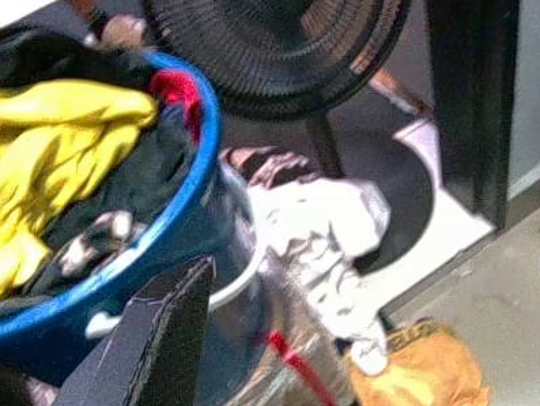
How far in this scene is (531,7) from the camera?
0.620 meters

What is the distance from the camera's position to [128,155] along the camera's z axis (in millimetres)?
464

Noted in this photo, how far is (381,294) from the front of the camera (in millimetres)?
879

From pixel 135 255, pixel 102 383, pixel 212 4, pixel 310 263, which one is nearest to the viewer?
pixel 102 383

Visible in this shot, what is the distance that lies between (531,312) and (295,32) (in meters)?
0.563

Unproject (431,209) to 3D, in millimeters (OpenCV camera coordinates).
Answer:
(280, 12, 942)

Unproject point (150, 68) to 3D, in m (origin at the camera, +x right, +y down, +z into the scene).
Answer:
(-0.110, -0.123, 0.519)

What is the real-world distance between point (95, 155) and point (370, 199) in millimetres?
542

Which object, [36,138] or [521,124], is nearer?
[36,138]

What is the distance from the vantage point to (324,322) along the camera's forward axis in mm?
844

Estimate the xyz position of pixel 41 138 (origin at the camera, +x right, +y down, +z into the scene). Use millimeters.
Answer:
(-170, -48, 425)

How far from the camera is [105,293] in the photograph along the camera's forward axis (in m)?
0.379

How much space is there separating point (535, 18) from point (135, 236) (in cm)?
52.9

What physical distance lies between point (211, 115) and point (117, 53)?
12.0 centimetres

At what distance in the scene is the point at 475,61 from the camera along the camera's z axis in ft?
2.262

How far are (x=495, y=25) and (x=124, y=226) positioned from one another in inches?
19.27

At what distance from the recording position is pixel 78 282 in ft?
1.262

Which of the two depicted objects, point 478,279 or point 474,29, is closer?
point 474,29

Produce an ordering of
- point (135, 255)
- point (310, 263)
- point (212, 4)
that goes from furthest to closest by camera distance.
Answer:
point (310, 263)
point (212, 4)
point (135, 255)

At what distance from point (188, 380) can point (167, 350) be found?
0.013 metres

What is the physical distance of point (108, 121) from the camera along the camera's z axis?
45.2 centimetres

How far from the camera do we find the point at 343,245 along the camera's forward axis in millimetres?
849

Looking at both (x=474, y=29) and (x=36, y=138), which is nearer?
(x=36, y=138)
